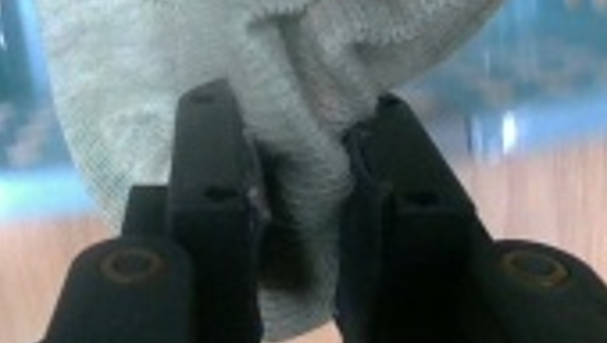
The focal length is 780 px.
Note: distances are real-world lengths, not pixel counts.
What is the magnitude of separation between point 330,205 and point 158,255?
0.096ft

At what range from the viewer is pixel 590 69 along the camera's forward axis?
0.694ft

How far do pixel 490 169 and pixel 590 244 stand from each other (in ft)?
0.162

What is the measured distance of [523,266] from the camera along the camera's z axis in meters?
0.076

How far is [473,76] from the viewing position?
22.2 centimetres

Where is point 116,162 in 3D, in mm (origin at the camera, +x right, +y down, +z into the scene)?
(-30, -1, 123)

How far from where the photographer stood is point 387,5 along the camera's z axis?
0.090 m

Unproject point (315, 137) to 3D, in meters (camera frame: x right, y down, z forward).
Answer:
(0.001, -0.004, 0.095)

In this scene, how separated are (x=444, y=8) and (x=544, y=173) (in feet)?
0.688

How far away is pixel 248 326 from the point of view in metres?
0.081

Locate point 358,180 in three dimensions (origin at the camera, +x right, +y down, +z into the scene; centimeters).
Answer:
(0.6, 0.1, 9.0)

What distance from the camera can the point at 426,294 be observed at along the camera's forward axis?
0.081 metres

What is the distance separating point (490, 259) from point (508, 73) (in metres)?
0.152

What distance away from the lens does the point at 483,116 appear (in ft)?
0.626

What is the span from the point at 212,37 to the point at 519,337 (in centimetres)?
5.2

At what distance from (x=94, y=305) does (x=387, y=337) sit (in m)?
0.032

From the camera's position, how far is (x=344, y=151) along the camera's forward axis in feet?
0.315

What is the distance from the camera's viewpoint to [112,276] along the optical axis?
7.0cm
